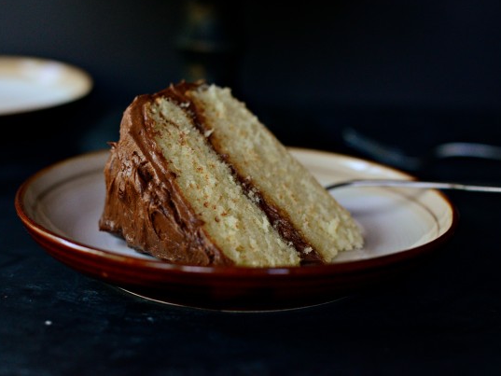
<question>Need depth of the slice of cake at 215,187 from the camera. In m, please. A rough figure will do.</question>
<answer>0.43 m</answer>
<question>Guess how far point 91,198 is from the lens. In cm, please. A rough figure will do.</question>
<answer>48 cm</answer>
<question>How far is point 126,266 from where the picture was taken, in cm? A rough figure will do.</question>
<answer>37 cm</answer>
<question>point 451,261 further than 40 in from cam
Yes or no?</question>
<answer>No</answer>
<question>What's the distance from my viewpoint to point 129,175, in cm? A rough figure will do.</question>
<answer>42 cm</answer>
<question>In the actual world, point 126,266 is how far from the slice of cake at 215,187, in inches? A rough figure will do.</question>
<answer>3 in</answer>
